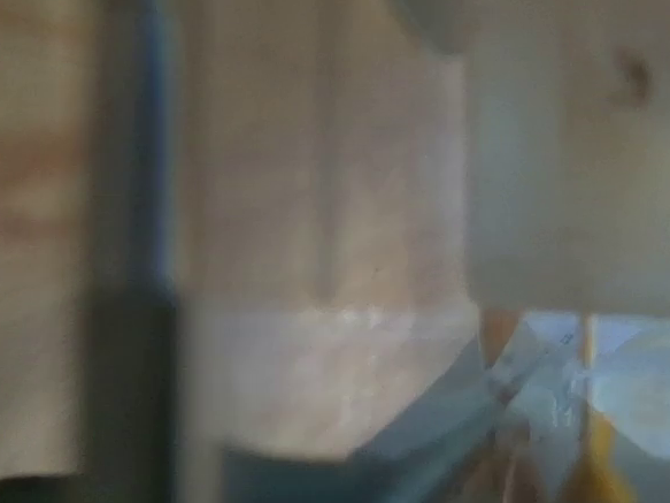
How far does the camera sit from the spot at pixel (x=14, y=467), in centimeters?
13.2 centimeters from the camera.
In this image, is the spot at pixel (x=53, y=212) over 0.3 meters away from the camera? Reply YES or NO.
NO
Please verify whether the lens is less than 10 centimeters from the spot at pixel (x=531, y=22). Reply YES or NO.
YES
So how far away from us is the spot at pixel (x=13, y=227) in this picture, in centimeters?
The camera is 13.1 centimeters from the spot at pixel (x=13, y=227).
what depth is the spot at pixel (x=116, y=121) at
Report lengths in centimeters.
Estimated at 15.3 centimeters.
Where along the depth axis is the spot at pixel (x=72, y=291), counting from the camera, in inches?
Its depth is about 5.7 inches.
